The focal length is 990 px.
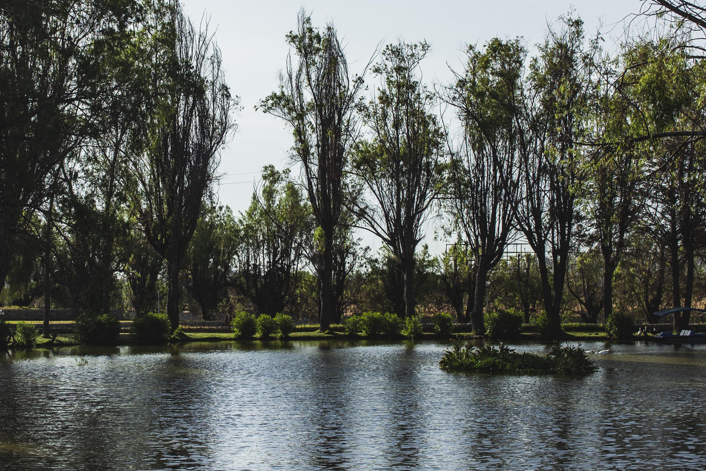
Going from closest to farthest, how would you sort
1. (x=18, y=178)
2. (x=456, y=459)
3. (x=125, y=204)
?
(x=456, y=459) < (x=18, y=178) < (x=125, y=204)

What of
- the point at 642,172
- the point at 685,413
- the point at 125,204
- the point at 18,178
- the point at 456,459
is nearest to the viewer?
the point at 456,459

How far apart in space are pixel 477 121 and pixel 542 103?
11.0 ft

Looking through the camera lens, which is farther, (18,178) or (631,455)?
(18,178)

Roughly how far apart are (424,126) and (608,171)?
128ft

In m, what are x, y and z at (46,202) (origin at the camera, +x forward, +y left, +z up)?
(29.85, 9.48, 1.01)

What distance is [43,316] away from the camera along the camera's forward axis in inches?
2133

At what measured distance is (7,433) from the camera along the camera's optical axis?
14.4 meters

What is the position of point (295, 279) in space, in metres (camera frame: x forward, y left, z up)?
(67.83, 3.95, -2.97)

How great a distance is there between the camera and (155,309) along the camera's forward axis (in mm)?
63480

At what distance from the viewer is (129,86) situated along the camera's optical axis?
3110 cm

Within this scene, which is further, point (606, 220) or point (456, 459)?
point (606, 220)

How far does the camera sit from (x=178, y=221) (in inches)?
1895

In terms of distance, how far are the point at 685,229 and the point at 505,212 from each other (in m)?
9.23

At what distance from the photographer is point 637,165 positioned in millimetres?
14614

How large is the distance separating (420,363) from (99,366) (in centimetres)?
958

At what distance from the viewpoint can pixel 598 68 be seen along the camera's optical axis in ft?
60.5

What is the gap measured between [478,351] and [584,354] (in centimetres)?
311

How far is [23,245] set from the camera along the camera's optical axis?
3138 centimetres

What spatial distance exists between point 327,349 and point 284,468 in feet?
85.9

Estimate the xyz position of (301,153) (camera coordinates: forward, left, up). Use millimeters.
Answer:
(54210, 2861, 4529)

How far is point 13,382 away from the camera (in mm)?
22404
